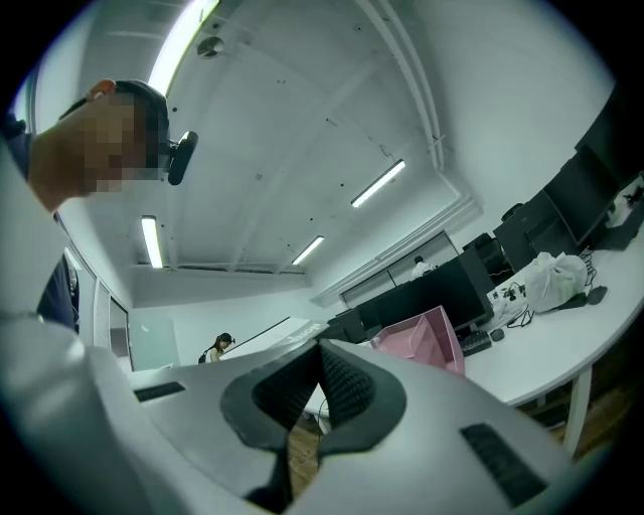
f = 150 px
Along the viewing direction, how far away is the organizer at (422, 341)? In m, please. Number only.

0.43

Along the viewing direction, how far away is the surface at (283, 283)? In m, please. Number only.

4.42

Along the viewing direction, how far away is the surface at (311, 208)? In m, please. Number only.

3.07

